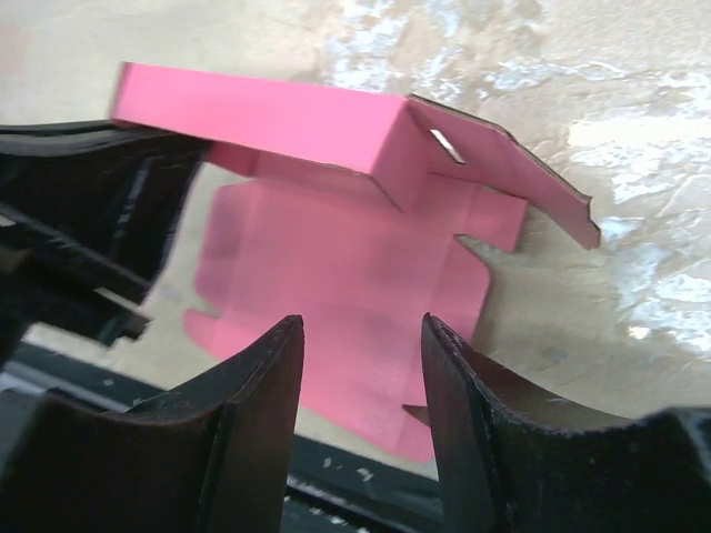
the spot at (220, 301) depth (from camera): 252 millimetres
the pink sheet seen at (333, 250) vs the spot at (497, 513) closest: the spot at (497, 513)
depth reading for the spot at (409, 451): 205 millimetres
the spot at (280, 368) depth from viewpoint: 105 millimetres
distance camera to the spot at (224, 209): 251 millimetres
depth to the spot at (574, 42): 160 millimetres
